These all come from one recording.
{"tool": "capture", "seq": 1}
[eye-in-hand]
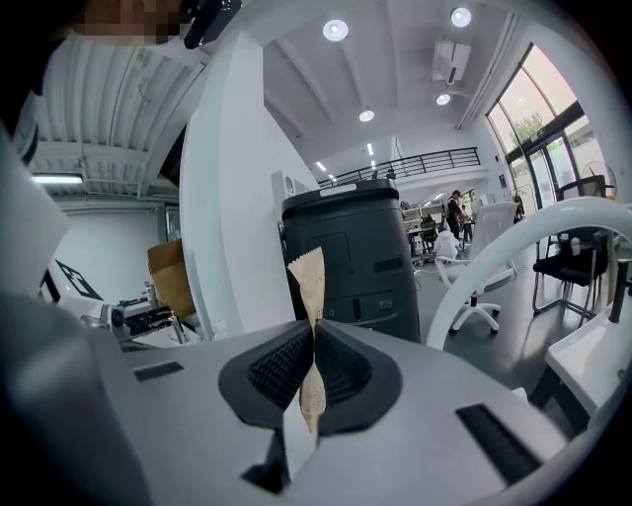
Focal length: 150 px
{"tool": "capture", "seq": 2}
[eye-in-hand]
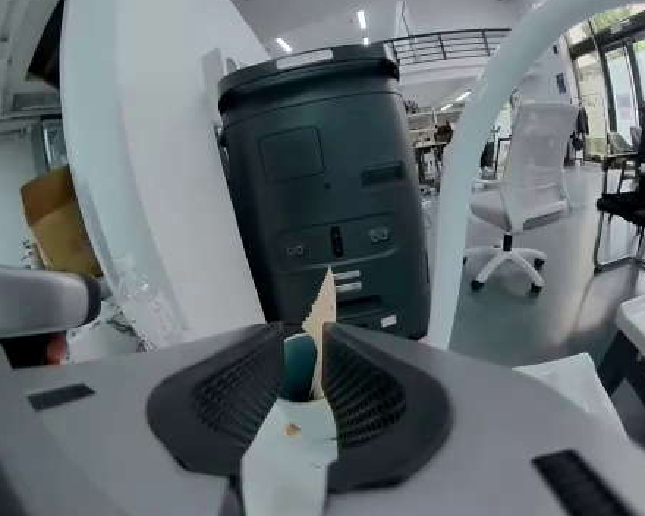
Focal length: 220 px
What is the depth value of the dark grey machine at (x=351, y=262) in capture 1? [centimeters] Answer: 55 cm.
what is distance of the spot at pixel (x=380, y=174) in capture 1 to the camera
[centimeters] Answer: 507 cm.
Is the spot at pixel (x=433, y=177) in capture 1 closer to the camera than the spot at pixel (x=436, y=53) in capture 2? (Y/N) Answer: N.
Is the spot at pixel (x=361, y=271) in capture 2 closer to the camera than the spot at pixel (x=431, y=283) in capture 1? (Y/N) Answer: Y.
